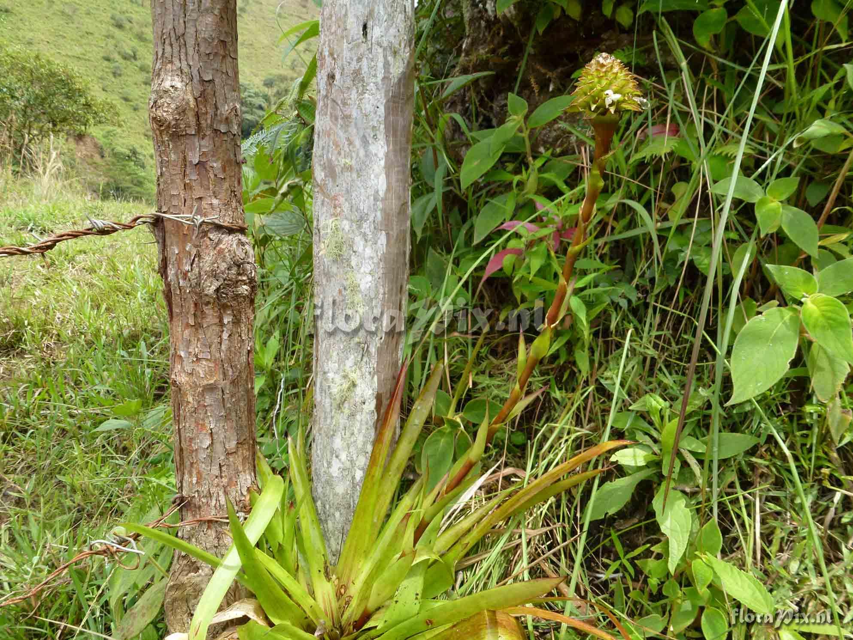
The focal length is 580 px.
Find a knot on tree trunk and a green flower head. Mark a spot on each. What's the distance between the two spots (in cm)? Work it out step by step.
Knot on tree trunk: pixel (229, 268), depth ≈ 70.1 cm
Green flower head: pixel (606, 88), depth ≈ 52.3 cm
Offset across the image ≈ 42.9 cm
Depth offset = 70.1 - 52.3 = 17.8 cm
Total distance = √(offset across the image² + depth offset²) = √(42.9² + 17.8²) = 46.4 cm
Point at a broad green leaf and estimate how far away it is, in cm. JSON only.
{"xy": [763, 352], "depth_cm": 63.3}
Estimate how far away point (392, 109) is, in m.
0.737
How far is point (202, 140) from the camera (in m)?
0.682
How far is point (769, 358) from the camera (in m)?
0.628
